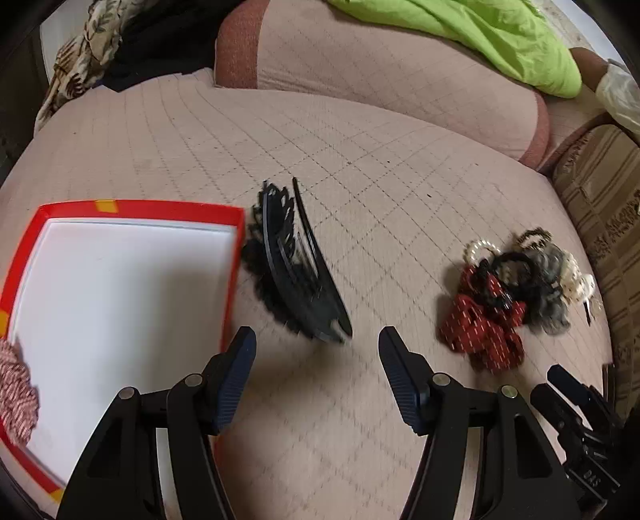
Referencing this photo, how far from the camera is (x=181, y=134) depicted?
24.3 cm

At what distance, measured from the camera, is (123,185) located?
0.19 m

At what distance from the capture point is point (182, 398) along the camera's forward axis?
0.06 m

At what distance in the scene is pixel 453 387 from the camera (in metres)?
0.07

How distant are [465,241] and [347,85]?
0.34 metres

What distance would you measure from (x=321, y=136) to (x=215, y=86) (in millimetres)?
270

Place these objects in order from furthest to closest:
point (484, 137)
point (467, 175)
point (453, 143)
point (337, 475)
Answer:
point (484, 137) > point (453, 143) > point (467, 175) > point (337, 475)

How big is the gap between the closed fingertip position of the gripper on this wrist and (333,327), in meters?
0.02

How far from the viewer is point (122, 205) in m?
0.15

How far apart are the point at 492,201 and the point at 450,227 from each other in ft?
0.41

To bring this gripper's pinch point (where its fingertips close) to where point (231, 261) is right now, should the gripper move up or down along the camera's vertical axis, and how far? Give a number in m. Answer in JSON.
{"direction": "up", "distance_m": 0.039}

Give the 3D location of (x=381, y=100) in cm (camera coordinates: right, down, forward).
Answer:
(11.5, -30.8, 36.8)

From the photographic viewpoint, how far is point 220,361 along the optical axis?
0.267ft

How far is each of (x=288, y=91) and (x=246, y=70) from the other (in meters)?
0.09

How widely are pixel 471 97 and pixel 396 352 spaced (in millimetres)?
515

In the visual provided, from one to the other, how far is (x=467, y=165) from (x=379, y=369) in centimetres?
33.8

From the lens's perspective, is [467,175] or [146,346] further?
[467,175]

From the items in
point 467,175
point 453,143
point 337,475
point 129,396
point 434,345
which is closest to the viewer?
point 129,396

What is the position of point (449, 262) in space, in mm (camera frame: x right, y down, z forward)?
(126, -5, 213)

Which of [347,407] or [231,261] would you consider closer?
[347,407]

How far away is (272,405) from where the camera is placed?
5.34 inches

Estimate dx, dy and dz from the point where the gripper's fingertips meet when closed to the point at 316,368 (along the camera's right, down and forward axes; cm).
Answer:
(-0.1, 3.2, 2.2)

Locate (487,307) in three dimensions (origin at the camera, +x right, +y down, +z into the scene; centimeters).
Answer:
(14.0, 3.3, 16.8)

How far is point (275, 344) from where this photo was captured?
0.509 ft

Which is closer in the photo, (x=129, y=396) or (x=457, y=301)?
(x=129, y=396)

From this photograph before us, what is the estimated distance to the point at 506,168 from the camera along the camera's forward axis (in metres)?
0.35

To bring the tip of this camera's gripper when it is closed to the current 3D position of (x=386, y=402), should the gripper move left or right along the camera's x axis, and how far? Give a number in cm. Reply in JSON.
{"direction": "right", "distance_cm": 4.7}
